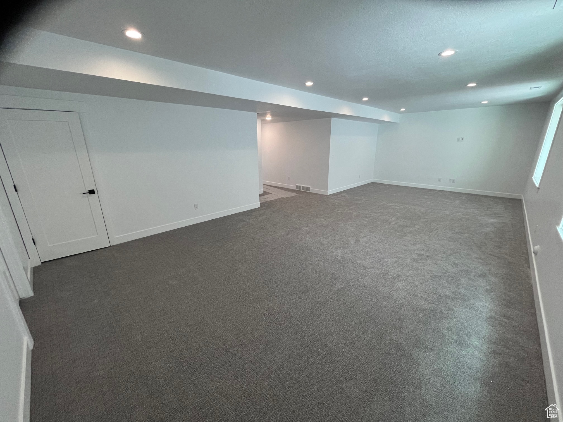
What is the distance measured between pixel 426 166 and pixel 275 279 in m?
7.45

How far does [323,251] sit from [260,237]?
1.12 metres

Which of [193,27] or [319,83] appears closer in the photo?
[193,27]

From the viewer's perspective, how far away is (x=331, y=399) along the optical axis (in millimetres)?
1426

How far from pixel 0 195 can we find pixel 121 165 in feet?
4.29

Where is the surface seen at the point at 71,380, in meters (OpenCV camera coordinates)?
(-1.47, 1.19, 1.56)

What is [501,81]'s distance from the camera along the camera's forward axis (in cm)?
362

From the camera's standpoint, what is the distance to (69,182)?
125 inches

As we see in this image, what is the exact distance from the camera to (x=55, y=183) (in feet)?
10.1

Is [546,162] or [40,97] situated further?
[546,162]

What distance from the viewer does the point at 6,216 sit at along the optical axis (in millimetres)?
2732

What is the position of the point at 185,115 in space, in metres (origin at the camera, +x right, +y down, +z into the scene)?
(-1.72, -1.71, 3.99)

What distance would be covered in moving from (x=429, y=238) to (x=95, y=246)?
17.9 ft

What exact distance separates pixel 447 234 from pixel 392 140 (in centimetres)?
533

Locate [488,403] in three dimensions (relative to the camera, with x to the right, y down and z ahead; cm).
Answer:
(129, 120, 140)

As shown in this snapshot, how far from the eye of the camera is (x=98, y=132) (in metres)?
3.26

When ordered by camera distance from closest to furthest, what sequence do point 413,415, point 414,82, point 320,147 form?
point 413,415
point 414,82
point 320,147

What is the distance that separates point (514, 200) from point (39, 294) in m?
9.98

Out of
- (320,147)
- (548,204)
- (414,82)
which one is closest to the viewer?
(548,204)

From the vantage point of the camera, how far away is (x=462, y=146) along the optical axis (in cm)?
687

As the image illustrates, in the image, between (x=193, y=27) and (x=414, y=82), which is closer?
(x=193, y=27)

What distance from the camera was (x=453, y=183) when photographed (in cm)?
727

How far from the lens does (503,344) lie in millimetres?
1811
